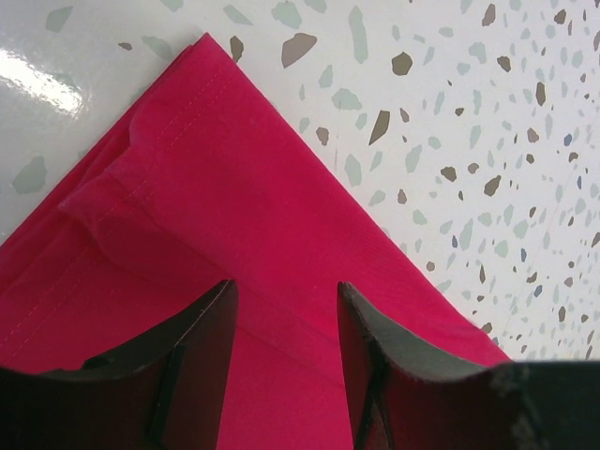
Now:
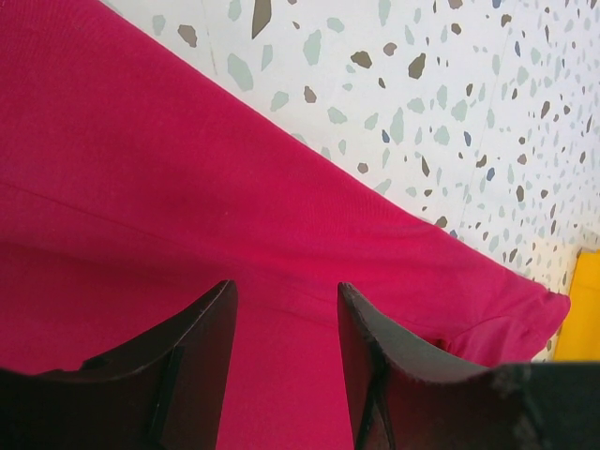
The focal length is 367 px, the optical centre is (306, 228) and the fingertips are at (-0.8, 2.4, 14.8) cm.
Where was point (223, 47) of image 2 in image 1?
[346, 148]
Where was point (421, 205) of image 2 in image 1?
[472, 309]
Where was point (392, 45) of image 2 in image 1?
[475, 165]
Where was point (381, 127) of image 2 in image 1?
[452, 233]
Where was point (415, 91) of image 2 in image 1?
[487, 206]
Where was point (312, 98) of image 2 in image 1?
[403, 200]
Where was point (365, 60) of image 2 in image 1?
[451, 174]
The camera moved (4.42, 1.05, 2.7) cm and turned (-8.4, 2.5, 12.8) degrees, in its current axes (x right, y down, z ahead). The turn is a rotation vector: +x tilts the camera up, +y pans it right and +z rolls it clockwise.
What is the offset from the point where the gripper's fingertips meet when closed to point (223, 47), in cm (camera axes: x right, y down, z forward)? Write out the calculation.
Same point in image 1: (346, 148)
Lens distortion: small
Without the rotation = (346, 148) rotated by (8.4, -2.5, -12.8) degrees = (306, 85)
Shift in x = 306 − 223 = 83 px
Pixels from centre = 306 − 306 = 0 px
Depth = (focal length × move right − pixels from centre × move ahead) / shift = (367 × 4.42 − 0 × 2.7) / 83 = (1622.14 − 0) / 83 = 1622.14 / 83 = 19.5 cm
Right of the camera = (x − centre x) × depth / focal length = (223 − 306) × 19.5 / 367 = -4.4 cm
Down from the camera = (y − centre y) × depth / focal length = (47 − 228) × 19.5 / 367 = -9.6 cm
Offset = (right, down, depth) − fingertips = (-4.4, -9.6, 19.5) − (-0.8, 2.4, 14.8) = (-3.6, -12.0, 4.7) cm
Would the fingertips close on that exact spot? no
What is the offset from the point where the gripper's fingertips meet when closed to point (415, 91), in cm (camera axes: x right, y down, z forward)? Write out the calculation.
Same point in image 1: (487, 206)
Lens distortion: small
Without the rotation = (487, 206) rotated by (8.4, -2.5, -12.8) degrees = (457, 114)
Shift in x = 457 − 415 = 42 px
Pixels from centre = 457 − 306 = 151 px
Depth = (focal length × move right − pixels from centre × move ahead) / shift = (367 × 4.42 − 151 × 2.7) / 42 = (1622.14 − 407.7) / 42 = 1214.44 / 42 = 28.9 cm
Right of the camera ≈ 8.7 cm
Down from the camera ≈ -10.8 cm
Offset = (right, down, depth) − fingertips = (8.7, -10.8, 28.9) − (-0.8, 2.4, 14.8) = (9.5, -13.2, 14.1) cm
Would the fingertips close on that exact spot? no
